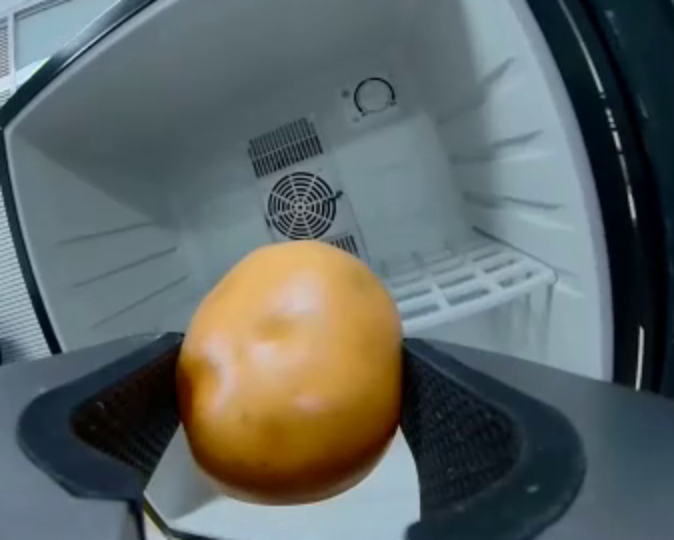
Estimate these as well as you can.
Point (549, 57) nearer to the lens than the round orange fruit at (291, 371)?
No
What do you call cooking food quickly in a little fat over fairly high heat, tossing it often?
Sautéing
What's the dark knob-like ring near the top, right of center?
Looks like a round dial
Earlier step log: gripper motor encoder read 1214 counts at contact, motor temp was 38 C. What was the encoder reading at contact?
1214 counts
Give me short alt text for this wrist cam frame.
Gripper holding a round orange item at an open mini fridge
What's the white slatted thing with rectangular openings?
A fridge shelf
